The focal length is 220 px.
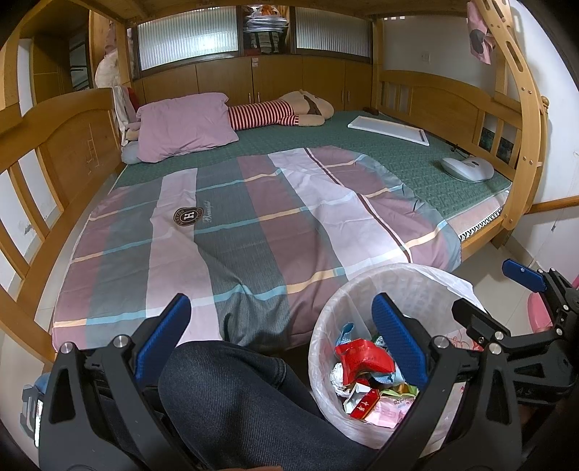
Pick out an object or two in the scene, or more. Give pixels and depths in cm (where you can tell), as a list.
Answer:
- wooden bunk bed (65, 134)
- striped plush toy (279, 114): 118.1 cm
- purple pillow (185, 125): 92.2 cm
- checked bedsheet (253, 225): 50.4 cm

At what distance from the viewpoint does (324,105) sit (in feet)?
4.076

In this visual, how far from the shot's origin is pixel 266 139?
1.003 metres

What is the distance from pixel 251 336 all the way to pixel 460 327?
354 mm

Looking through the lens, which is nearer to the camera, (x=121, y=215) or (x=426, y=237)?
(x=426, y=237)

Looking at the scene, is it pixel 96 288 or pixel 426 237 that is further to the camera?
pixel 426 237

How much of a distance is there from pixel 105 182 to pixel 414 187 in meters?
1.224

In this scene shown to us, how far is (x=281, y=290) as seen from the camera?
36.4cm

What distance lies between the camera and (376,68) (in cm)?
140.9

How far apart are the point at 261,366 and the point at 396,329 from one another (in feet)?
0.586

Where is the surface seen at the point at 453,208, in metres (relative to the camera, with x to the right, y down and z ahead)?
(0.537, -0.074, 0.533)

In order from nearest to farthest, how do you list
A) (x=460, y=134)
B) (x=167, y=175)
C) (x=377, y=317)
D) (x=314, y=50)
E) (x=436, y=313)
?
(x=377, y=317) < (x=436, y=313) < (x=167, y=175) < (x=460, y=134) < (x=314, y=50)

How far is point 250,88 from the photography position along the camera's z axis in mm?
1339

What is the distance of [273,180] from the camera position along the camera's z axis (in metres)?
0.658

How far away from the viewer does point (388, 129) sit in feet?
3.845

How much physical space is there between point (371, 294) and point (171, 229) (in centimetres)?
45.7

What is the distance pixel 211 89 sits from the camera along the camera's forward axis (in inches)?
49.49

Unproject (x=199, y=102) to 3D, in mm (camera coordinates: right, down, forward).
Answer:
(-440, -708, 1000)
